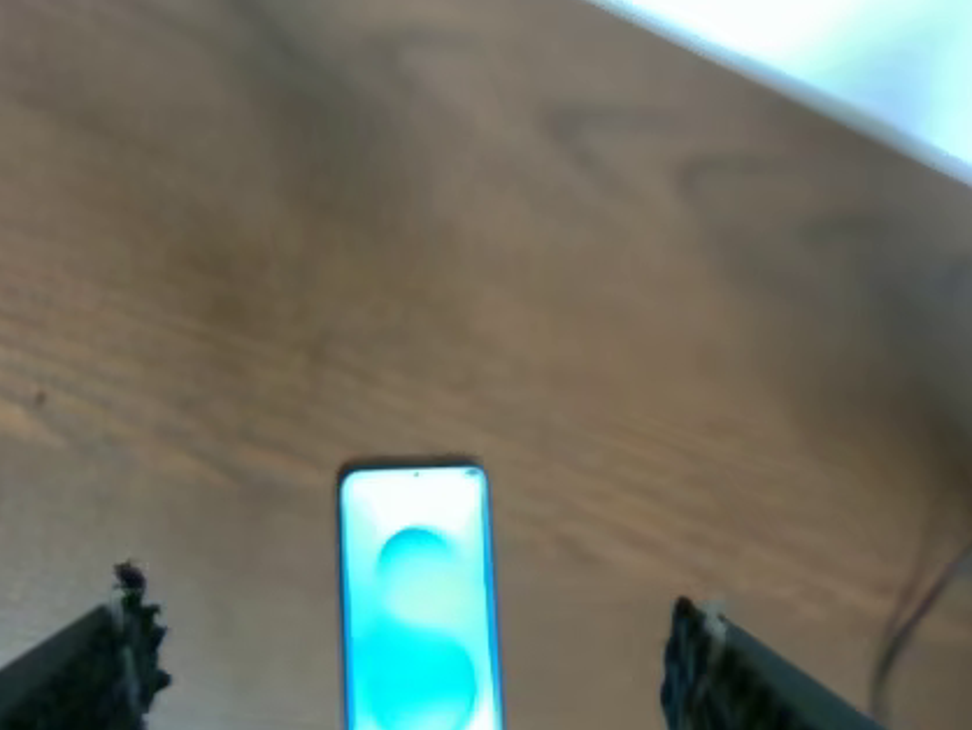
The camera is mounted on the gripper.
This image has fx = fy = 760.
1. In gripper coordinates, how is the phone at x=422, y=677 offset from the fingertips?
0.4 cm to the right, then 20.3 cm down, then 18.4 cm forward
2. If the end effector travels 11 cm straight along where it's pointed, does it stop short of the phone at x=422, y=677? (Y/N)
Y
